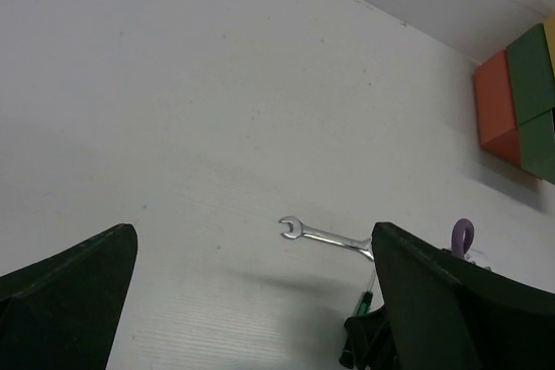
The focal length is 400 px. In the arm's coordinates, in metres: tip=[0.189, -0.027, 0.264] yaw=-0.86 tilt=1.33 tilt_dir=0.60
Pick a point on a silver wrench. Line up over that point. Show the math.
Silver wrench: pixel (296, 232)
Going straight down, the gripper lands at: (149, 312)
Gap right in the image ~ 0.165 m
Gap up in the image ~ 0.102 m
Image right, in the arm's axes = (cos(yaw), sin(yaw)) = (cos(-0.86), sin(-0.86)) = (0.652, -0.758)
Image up, in the arm's axes = (-sin(yaw), cos(yaw)) = (0.758, 0.652)
Move = gap right * image right + gap up * image up = 0.165 * (0.652, -0.758) + 0.102 * (0.758, 0.652) = (0.185, -0.059) m
Target = tip + move = (0.189, -0.027) + (0.185, -0.059) = (0.374, -0.086) m
Length of the move = sqrt(0.185**2 + (-0.059)**2) = 0.194 m
Lined up before the move (within 0.02 m)? 0.194 >= 0.02, so no
